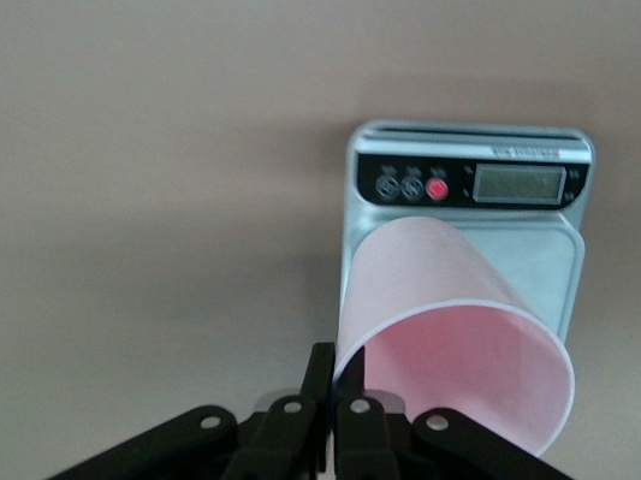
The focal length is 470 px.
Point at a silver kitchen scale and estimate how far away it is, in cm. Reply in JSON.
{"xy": [511, 185], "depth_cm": 26.2}
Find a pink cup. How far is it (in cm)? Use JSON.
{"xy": [450, 336], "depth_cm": 21.6}
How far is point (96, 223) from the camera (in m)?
0.288
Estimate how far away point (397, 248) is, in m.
0.187
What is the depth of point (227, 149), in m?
0.277
